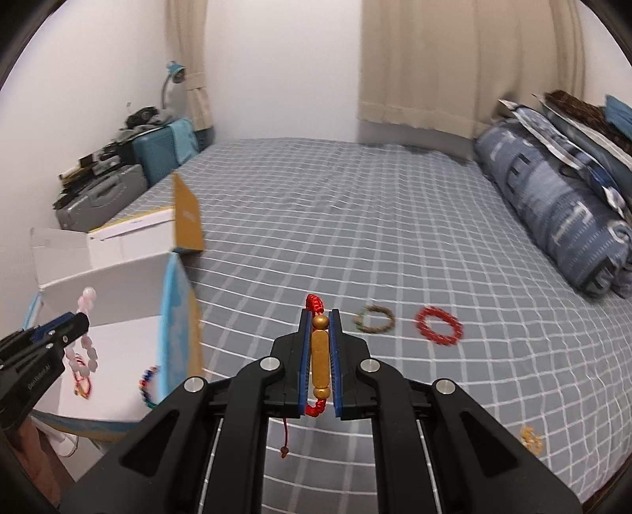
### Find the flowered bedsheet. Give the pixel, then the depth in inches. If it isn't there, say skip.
skip

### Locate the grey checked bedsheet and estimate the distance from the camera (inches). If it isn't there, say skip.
356,222, 24.0 inches

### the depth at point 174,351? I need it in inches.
I'd estimate 8.1 inches.

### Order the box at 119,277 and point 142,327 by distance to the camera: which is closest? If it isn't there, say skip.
The box at 119,277 is closer.

